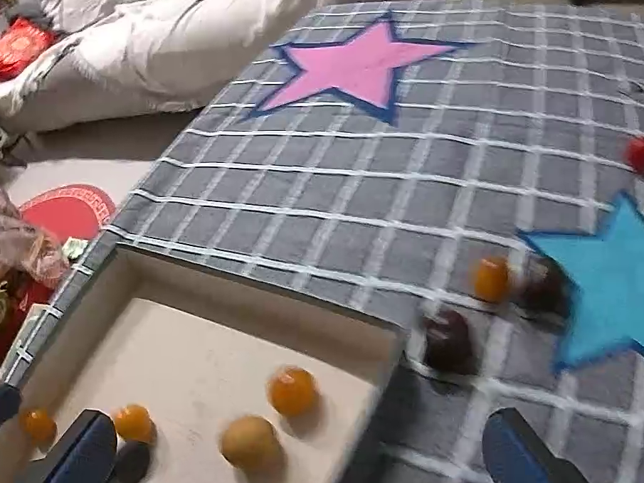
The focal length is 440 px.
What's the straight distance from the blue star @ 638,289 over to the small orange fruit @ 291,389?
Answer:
Straight line: 18.7 centimeters.
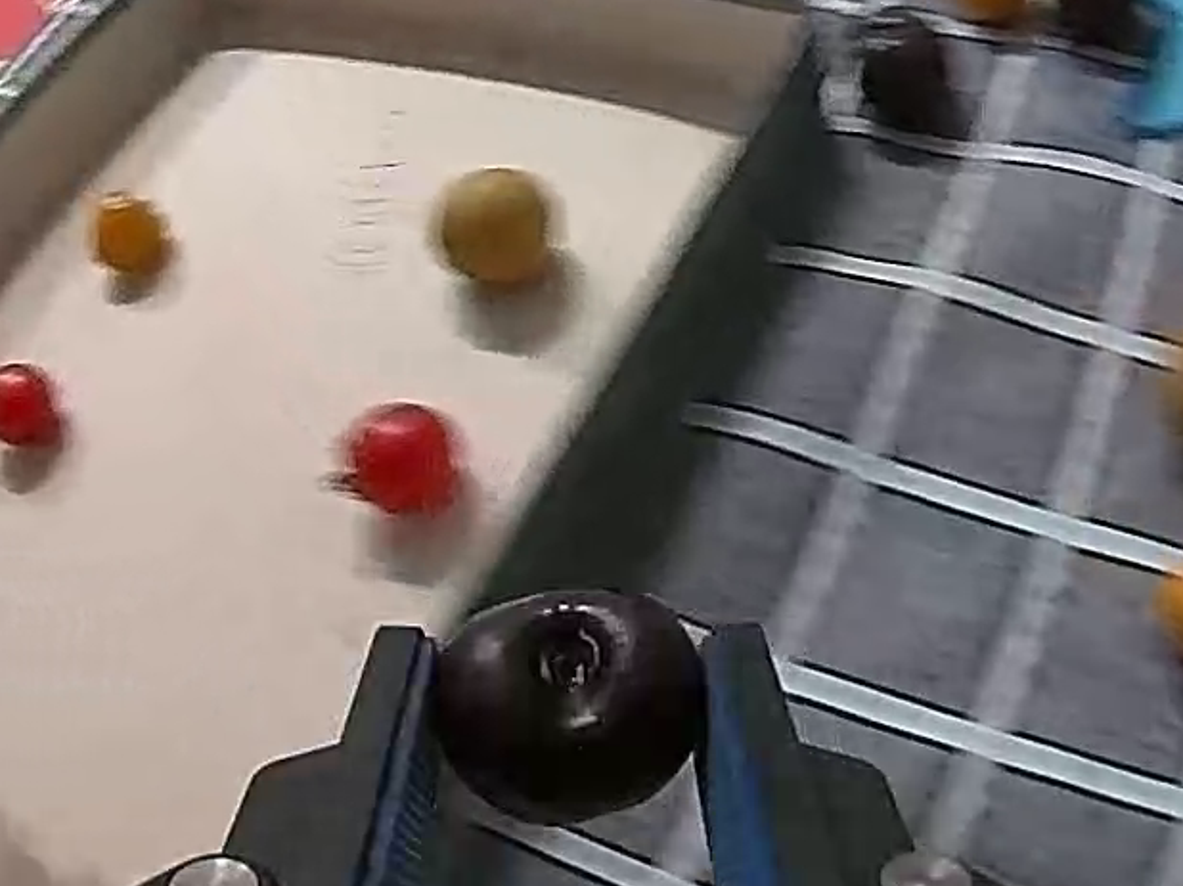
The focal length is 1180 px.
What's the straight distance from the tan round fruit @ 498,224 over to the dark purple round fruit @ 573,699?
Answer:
Straight line: 14.7 centimeters.
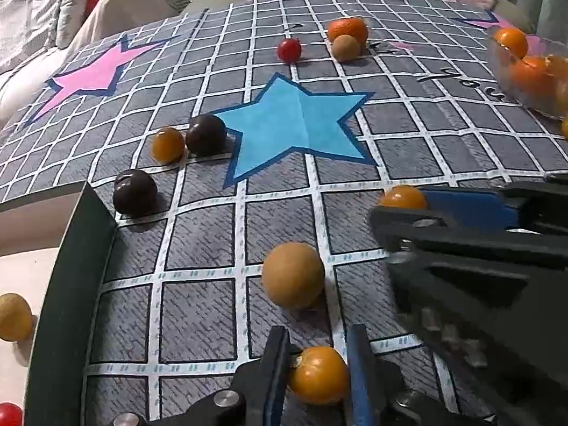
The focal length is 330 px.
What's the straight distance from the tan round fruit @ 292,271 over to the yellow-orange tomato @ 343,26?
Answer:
Straight line: 25.5 centimeters.
